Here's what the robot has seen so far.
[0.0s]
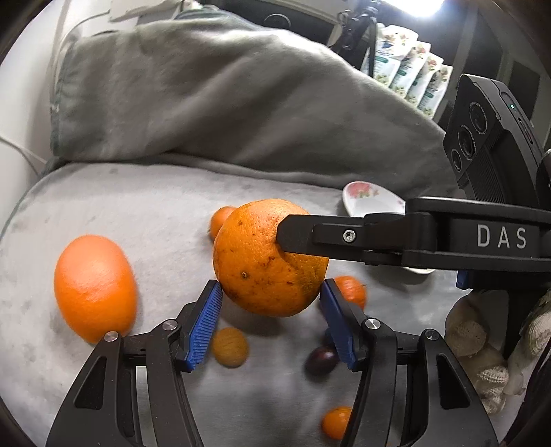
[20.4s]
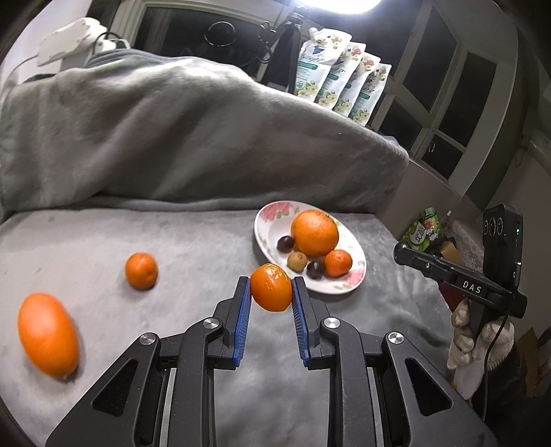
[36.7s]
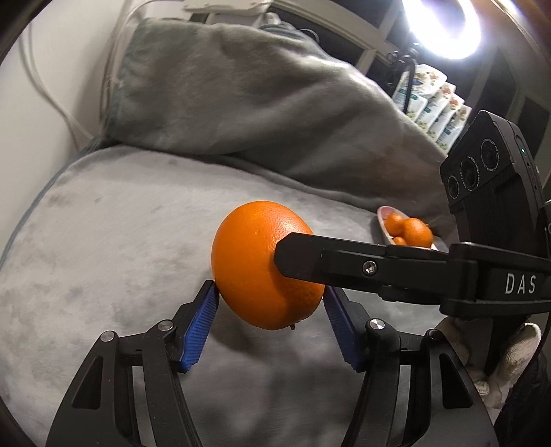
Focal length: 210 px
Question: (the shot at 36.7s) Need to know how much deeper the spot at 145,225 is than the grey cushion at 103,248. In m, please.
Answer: 0.034

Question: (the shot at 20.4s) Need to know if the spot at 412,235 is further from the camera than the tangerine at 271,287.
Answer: yes

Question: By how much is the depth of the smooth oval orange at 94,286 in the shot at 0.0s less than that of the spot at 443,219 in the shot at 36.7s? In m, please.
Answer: 0.344

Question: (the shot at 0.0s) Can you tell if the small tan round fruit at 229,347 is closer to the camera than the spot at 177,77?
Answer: yes

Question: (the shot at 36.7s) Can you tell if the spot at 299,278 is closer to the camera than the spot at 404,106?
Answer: yes

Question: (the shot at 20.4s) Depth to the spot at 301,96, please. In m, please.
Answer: 0.429

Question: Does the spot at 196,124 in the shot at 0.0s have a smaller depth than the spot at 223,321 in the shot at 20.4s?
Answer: no

